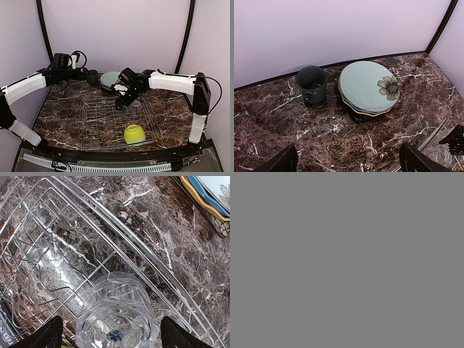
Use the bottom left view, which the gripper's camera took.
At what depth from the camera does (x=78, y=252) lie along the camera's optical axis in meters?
0.200

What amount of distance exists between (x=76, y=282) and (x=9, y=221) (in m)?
0.231

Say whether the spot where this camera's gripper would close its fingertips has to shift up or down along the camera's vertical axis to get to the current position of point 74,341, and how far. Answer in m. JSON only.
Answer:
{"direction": "down", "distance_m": 0.106}

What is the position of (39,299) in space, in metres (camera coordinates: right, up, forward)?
(-0.143, -0.074, 0.208)

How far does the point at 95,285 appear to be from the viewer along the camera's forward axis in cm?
19.8

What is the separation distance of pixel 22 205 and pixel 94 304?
27.9 centimetres

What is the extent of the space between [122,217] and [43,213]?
0.514ft

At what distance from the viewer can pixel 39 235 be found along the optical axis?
0.206 meters

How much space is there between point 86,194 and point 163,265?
184 millimetres

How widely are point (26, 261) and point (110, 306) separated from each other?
21.6cm

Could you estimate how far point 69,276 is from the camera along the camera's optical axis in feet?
0.663

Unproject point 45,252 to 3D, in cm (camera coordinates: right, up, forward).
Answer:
(-12.3, 1.7, 20.6)

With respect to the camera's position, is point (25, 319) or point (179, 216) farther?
point (25, 319)

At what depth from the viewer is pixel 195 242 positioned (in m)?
0.184

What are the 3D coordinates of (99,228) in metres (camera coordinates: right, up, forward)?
(-0.021, 0.056, 0.197)

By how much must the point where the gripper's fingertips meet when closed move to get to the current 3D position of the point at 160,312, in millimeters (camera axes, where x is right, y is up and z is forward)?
(84, -35, 97)

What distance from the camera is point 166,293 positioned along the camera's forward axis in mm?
190

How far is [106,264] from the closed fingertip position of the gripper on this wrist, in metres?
0.115

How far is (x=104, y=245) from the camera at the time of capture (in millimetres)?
197

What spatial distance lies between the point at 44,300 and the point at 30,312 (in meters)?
0.053

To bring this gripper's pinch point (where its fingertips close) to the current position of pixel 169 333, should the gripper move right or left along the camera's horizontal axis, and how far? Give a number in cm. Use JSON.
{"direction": "right", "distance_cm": 4.4}

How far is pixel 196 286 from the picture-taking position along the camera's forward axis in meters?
0.185

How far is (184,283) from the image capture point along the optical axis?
0.187 metres

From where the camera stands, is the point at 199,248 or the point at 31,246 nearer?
the point at 199,248
